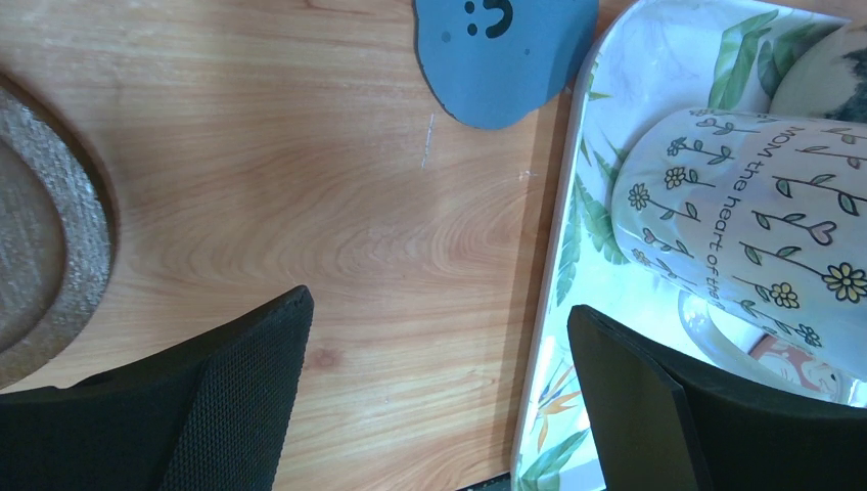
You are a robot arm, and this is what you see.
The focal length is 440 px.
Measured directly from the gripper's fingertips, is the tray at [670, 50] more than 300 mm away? no
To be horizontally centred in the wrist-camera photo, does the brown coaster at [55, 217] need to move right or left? right
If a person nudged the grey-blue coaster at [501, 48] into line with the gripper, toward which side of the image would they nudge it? left
